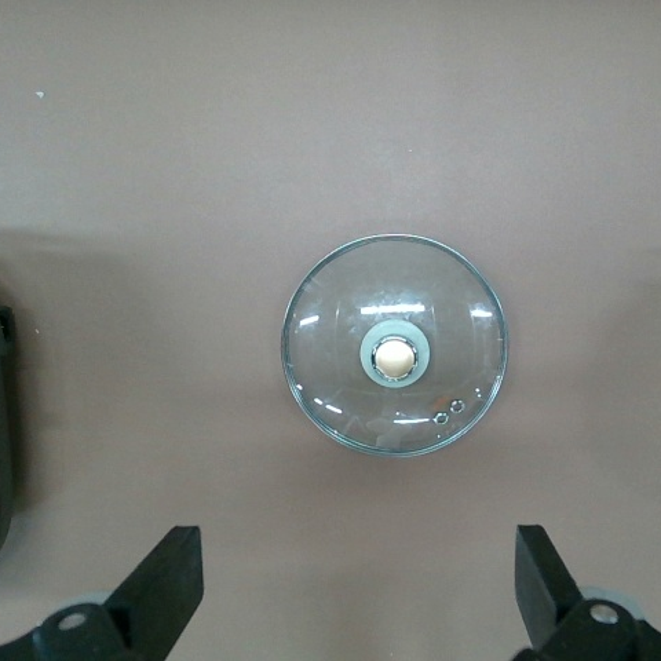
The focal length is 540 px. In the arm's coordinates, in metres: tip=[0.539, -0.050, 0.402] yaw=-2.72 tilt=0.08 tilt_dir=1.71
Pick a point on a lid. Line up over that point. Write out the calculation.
Lid: pixel (394, 329)
Going straight down, the gripper lands at: (391, 340)
Gap right in the image ≈ 0.003 m
Gap up in the image ≈ 0.007 m
Image right, in the arm's axes = (cos(yaw), sin(yaw)) = (cos(-2.72), sin(-2.72)) = (-0.912, -0.409)
Image up, in the arm's axes = (-sin(yaw), cos(yaw)) = (0.409, -0.912)
Move = gap right · image right + gap up · image up = 0.003 · (-0.912, -0.409) + 0.007 · (0.409, -0.912) = (0.000, -0.008) m
Target = tip + move = (0.539, -0.050) + (0.000, -0.008) = (0.539, -0.058) m
Length of the move = √(0.000² + (-0.008)²) = 0.008 m
Already lined up (within 0.02 m)? 0.008 < 0.02, so yes
